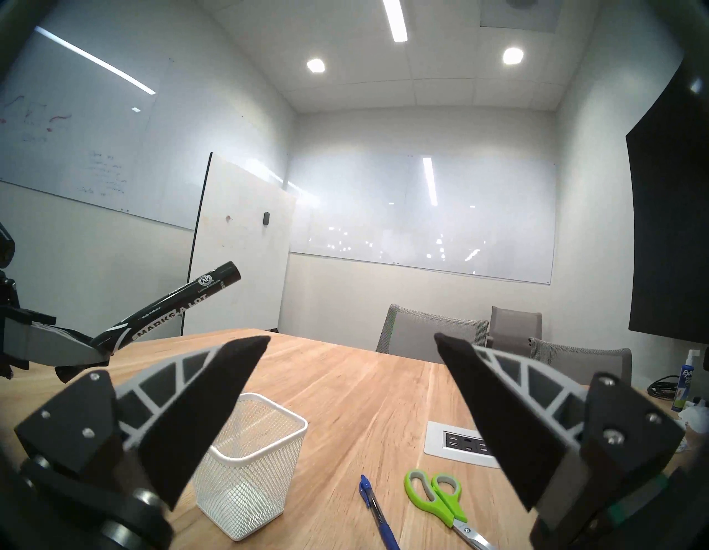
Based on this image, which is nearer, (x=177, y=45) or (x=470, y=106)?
(x=177, y=45)

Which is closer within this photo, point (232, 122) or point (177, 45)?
point (177, 45)

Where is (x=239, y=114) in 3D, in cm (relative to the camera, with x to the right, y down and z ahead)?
(-108.6, -149.4, 246.3)

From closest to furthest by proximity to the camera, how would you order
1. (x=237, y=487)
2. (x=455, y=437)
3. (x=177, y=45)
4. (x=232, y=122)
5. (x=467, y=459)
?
1. (x=237, y=487)
2. (x=467, y=459)
3. (x=455, y=437)
4. (x=177, y=45)
5. (x=232, y=122)

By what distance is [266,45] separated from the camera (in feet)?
7.319

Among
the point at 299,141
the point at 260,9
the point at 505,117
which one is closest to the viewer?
the point at 260,9

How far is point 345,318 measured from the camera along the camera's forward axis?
2894 mm

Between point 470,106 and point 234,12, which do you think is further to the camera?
point 470,106

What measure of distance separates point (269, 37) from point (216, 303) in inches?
94.57

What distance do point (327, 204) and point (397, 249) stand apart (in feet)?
3.253

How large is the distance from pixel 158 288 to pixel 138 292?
172 mm

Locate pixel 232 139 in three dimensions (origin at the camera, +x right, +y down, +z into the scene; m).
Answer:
(-1.129, -1.230, 2.442)

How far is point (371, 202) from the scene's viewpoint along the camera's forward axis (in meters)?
2.942

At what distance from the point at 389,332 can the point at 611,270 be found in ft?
4.566

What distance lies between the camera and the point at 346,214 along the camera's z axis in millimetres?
3025

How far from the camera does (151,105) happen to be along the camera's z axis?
1635 mm

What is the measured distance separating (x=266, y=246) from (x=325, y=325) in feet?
3.486

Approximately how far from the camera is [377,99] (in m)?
2.891

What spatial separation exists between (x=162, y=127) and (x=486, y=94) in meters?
2.937

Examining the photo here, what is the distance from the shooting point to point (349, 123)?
3.136m

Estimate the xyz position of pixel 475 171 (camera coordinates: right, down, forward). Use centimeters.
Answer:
(126.0, -97.7, 261.9)

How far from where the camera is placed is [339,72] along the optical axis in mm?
2521

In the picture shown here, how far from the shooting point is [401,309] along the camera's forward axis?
1.277 m
